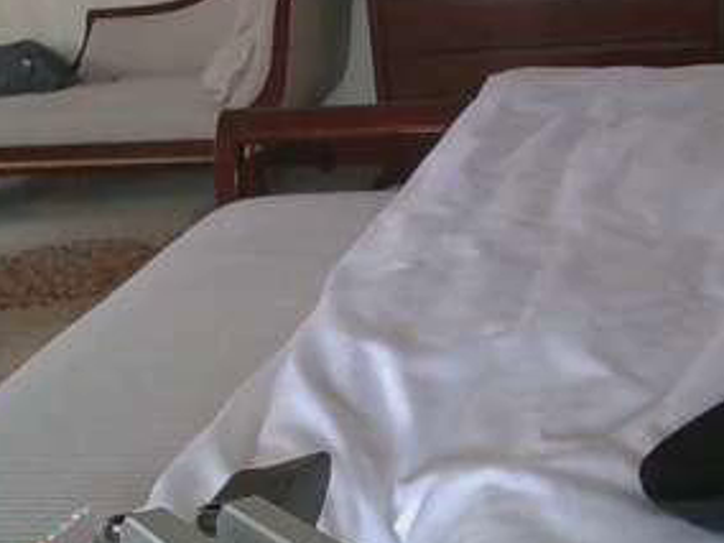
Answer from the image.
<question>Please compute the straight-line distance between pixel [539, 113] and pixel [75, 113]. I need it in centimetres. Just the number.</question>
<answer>223.0</answer>
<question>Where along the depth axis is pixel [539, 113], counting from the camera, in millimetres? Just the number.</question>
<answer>1446</answer>
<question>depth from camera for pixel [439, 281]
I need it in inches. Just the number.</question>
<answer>33.0</answer>
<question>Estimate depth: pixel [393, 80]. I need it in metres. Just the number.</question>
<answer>3.292</answer>
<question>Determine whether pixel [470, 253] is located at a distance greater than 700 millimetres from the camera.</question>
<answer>yes</answer>
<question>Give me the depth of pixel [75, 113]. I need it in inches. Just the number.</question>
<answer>131.2</answer>
